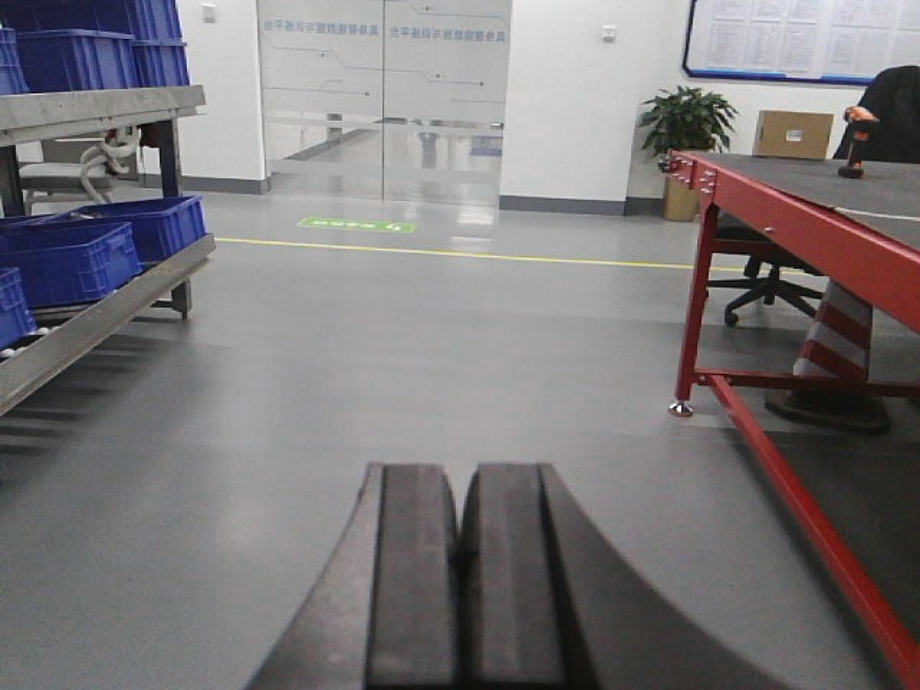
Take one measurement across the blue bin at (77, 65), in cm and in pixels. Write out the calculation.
True size ≈ 14.6 cm
Endpoints: (76, 29), (79, 89)
Size in pixels = √((79 − 76)² + (89 − 29)²) = 60 px
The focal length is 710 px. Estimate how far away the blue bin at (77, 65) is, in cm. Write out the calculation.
Distance from the camera = focal length × true size ÷ size in pixels = 710 × 14.6 ÷ 60 = 172.8 cm
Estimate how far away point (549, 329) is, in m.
3.00
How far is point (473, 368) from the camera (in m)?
2.57
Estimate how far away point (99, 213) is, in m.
2.67
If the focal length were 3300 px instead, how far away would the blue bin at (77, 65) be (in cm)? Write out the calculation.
Distance from the camera = focal length × true size ÷ size in pixels = 3300 × 14.6 ÷ 60 = 803.0 cm
